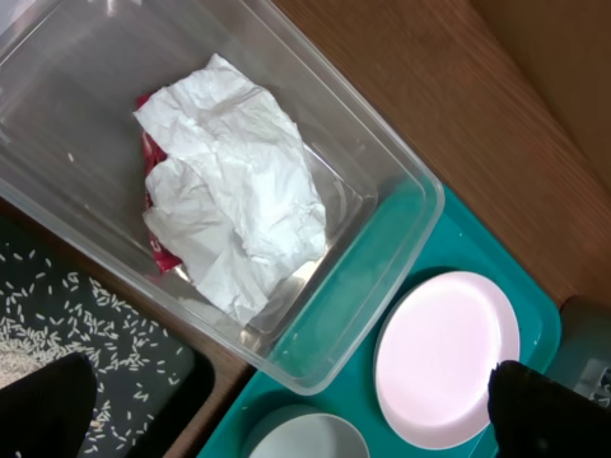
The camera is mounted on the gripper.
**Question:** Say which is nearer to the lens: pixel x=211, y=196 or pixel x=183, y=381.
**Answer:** The closer one is pixel x=211, y=196.

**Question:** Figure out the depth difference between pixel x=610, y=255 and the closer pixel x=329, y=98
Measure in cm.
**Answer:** It's 24.8 cm deeper.

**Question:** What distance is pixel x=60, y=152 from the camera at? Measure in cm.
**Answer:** Roughly 30.2 cm.

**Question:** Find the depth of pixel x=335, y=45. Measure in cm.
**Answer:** The depth is 38.9 cm.

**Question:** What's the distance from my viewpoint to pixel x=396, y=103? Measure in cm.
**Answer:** 41.7 cm or so.

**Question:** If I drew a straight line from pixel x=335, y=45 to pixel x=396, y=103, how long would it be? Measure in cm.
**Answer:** My estimate is 8.4 cm.

